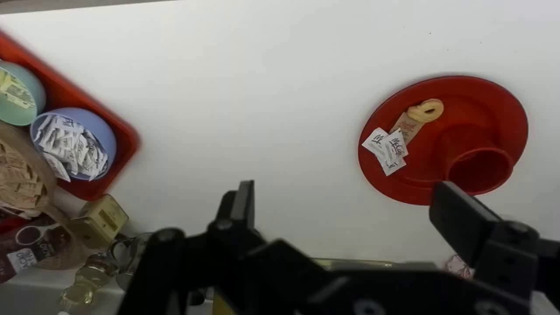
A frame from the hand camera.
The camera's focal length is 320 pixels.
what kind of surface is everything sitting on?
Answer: it's a plain white tabletop.
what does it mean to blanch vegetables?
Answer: boil briefly, then cool in ice water
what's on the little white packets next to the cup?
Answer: dark printed markings
Of the two, point column 385, row 65 and the blue bowl @ column 106, row 128, which is closest to the camera?
Answer: Point column 385, row 65
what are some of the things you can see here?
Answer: red plate, red cup, bowls of packets, ring-shaped biscuit
Which is more close to camera, the red tray @ column 126, row 138 or point column 66, row 297?
Answer: The red tray @ column 126, row 138
